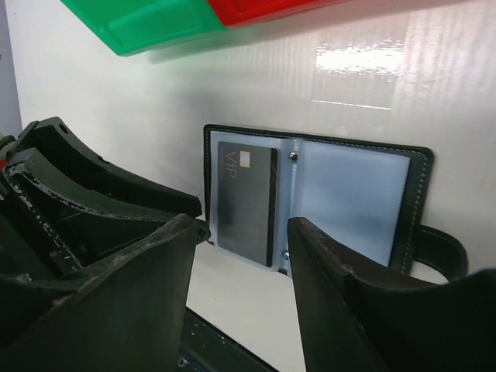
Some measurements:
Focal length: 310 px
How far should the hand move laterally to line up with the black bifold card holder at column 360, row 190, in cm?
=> For the black bifold card holder at column 360, row 190: 6.9 cm to the right.
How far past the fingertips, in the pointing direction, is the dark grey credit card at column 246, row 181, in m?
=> About 0.061 m, forward only.
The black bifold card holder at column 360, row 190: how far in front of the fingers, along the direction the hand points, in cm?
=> Around 2.9 cm forward.
